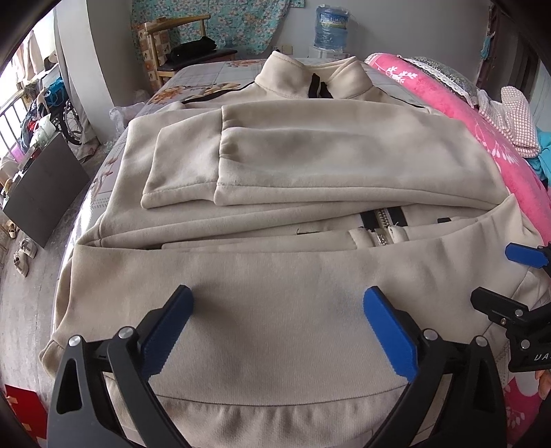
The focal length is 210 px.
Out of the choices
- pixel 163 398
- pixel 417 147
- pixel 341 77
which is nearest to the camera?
pixel 163 398

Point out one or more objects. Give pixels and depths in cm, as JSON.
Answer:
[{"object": "jacket", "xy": [310, 165], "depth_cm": 16.2}, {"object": "bed", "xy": [214, 72], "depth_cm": 38.1}]

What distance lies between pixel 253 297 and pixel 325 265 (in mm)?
44

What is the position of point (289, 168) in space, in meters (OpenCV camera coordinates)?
(0.011, -0.049, 0.157)

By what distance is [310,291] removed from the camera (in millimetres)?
111

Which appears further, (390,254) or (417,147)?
(417,147)

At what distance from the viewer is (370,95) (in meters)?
0.249

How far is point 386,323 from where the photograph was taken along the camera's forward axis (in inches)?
3.11

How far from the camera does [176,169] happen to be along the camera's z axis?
6.14 inches

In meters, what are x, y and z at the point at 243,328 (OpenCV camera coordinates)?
(-0.017, 0.049, 0.100)

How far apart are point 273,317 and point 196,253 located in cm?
5.9

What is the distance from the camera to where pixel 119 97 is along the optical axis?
3.051ft

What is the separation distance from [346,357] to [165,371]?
96 millimetres

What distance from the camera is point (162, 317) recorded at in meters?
0.076

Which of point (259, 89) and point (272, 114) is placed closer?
point (272, 114)

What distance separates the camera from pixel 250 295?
11.0cm

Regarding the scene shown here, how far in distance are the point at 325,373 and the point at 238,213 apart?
108mm

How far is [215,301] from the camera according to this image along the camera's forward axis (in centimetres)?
10.8
